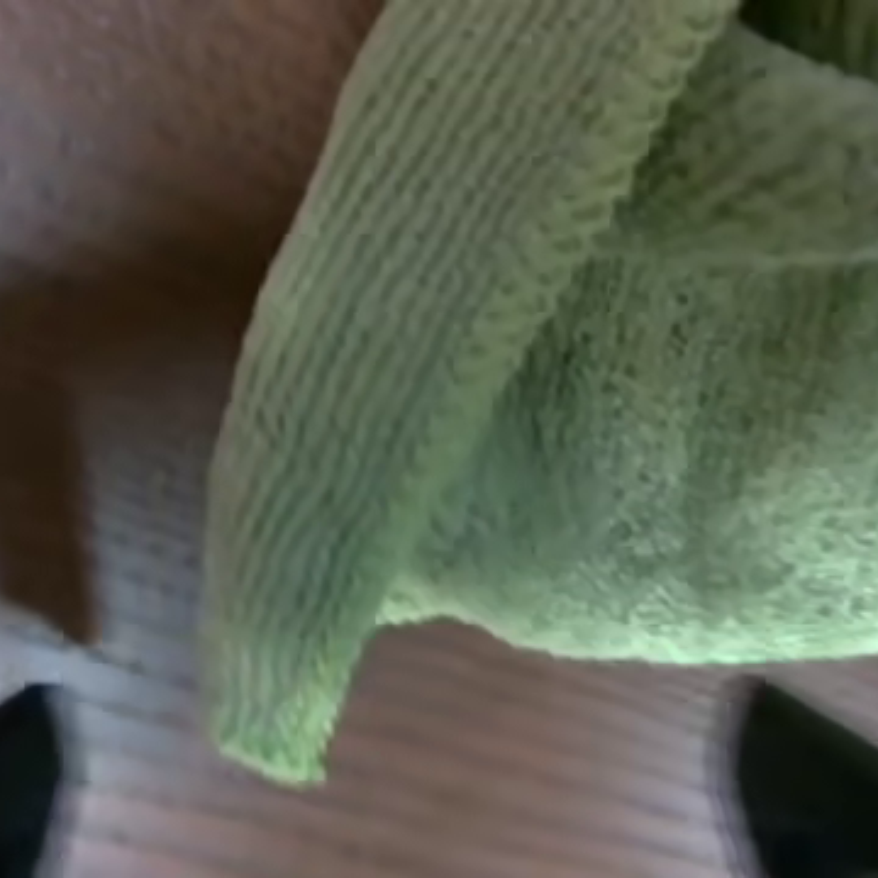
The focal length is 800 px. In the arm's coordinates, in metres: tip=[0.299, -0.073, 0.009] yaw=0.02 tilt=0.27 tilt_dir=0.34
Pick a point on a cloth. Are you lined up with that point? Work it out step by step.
Cloth: at (693, 403)
Spot straight below the gripper: (339, 629)
Offset right in the image ≈ 0.050 m
Offset up in the image ≈ 0.031 m
Image right, in the arm's axes = (cos(yaw), sin(yaw)) = (cos(0.02), sin(0.02)) = (1.000, 0.020)
Image up, in the arm's axes = (-sin(yaw), cos(yaw)) = (-0.020, 1.000)
Move = offset right × image right + offset up × image up = 0.050 × (1.000, 0.020) + 0.031 × (-0.020, 1.000) = (0.049, 0.032) m
Target = tip + move = (0.299, -0.073) + (0.049, 0.032) = (0.348, -0.041) m
Distance to move = √(0.049² + 0.032²) = 0.059 m
Lined up (within 0.02 m)? 0.059 ≥ 0.02, so no
